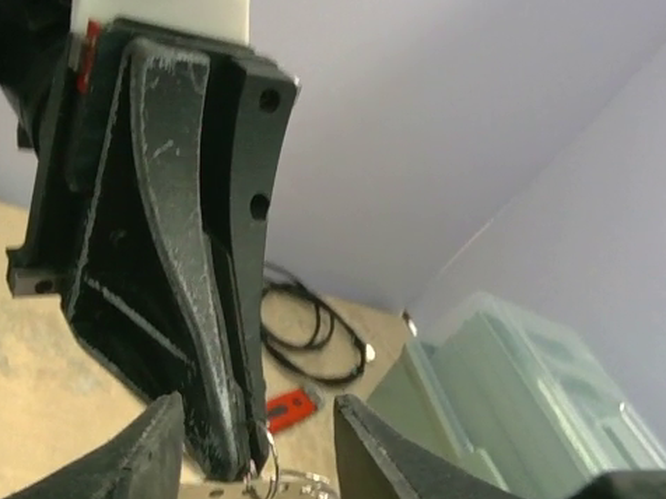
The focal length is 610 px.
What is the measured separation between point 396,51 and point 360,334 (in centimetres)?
40.0

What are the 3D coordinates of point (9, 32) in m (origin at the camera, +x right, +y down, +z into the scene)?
(-0.136, -0.092, 0.244)

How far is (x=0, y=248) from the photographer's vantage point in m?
0.59

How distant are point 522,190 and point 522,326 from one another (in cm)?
34.7

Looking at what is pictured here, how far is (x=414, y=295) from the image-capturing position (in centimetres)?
104.7

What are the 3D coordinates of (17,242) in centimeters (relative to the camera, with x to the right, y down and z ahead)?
(-33.6, -0.8, 61.3)

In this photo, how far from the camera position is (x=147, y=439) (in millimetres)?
99

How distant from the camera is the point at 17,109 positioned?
0.784ft

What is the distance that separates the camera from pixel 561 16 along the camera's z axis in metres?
0.78

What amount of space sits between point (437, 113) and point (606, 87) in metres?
0.26

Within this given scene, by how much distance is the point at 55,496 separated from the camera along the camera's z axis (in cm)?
7.3

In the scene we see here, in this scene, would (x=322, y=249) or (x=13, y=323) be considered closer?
(x=13, y=323)

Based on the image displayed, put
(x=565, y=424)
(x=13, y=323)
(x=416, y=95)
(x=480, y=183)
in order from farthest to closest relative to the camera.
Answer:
(x=480, y=183) → (x=416, y=95) → (x=565, y=424) → (x=13, y=323)

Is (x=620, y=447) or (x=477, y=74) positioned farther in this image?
(x=477, y=74)

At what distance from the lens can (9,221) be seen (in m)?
0.63

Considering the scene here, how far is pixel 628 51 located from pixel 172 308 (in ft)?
2.82

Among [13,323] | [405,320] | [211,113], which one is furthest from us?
[405,320]

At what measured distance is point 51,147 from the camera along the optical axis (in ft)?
0.59

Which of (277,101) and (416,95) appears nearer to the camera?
(277,101)

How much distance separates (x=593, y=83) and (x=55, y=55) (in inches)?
32.08

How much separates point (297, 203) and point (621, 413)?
448 millimetres

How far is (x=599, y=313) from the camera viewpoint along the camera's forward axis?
81.8 cm

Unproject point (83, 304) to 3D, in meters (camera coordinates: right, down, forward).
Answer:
(-0.083, 0.018, 0.192)
